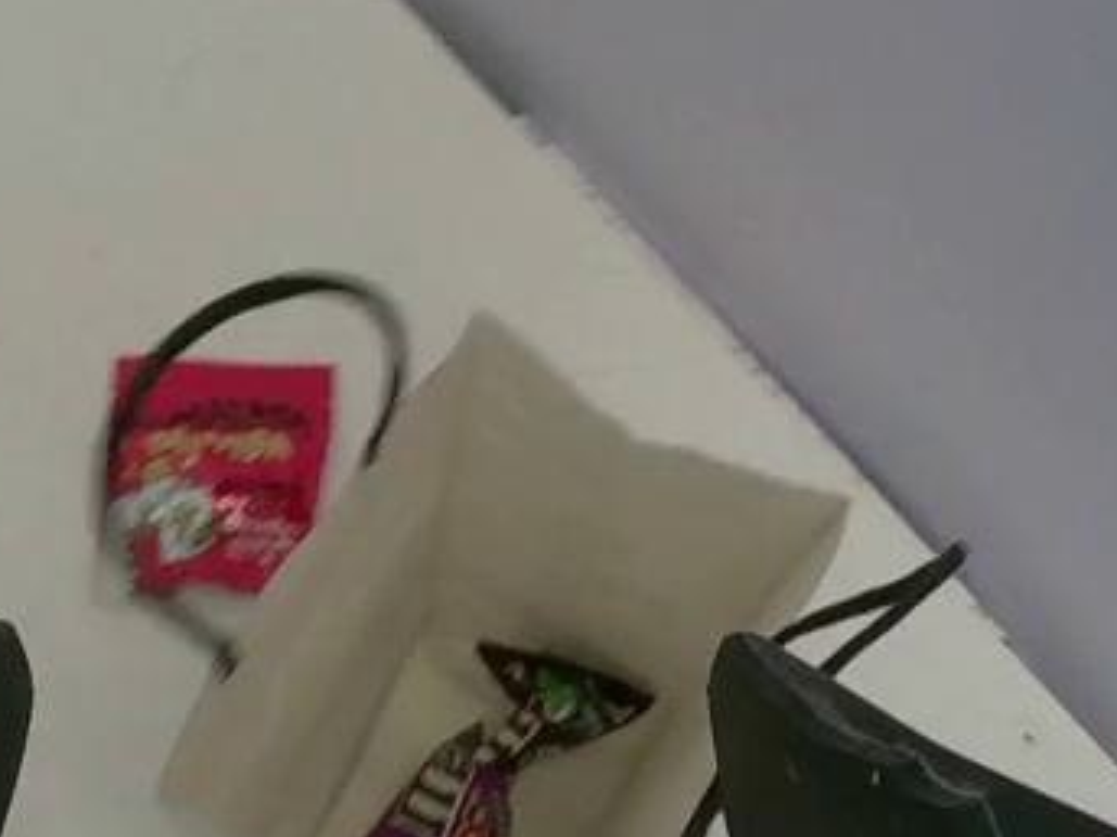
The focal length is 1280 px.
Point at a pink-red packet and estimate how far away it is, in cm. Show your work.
Location: (219, 467)
Opposite edges: (112, 477), (324, 477)
Size in the image = 324 − 112 = 212 px
Actual size ≈ 8.2 cm
Depth = focal length × actual size / size in the image = 1280 × 8.2 / 212 = 49.5 cm
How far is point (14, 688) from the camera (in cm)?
14.6
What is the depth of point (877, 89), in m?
0.436
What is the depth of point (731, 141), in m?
0.507
